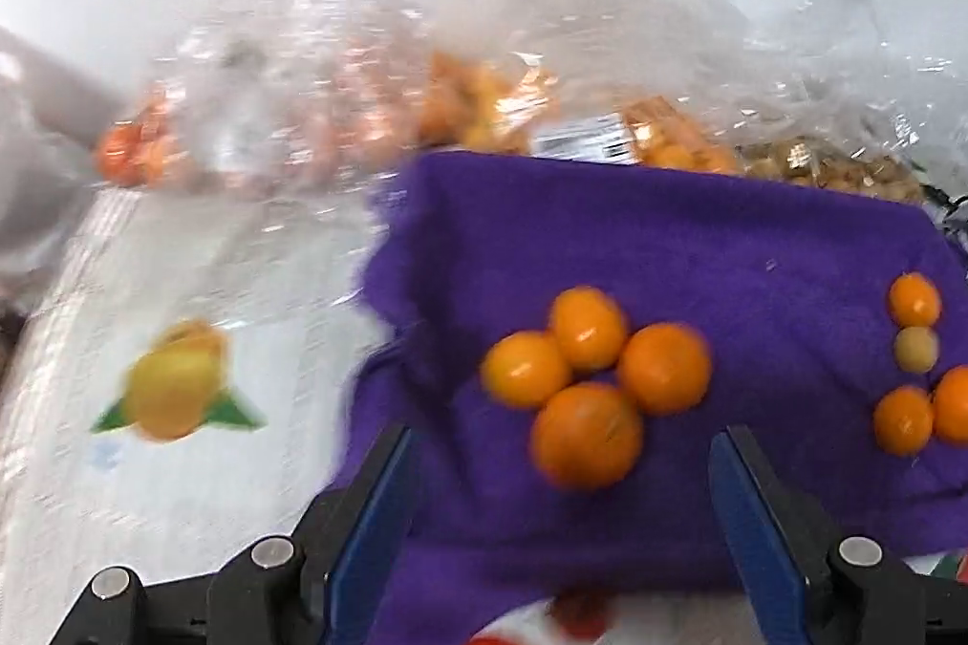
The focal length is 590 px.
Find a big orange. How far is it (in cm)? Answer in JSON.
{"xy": [588, 432], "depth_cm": 20.9}
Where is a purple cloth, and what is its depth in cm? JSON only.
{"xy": [779, 272], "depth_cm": 32.7}
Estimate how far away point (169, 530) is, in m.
0.184
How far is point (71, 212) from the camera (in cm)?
34.7
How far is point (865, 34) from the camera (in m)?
0.326
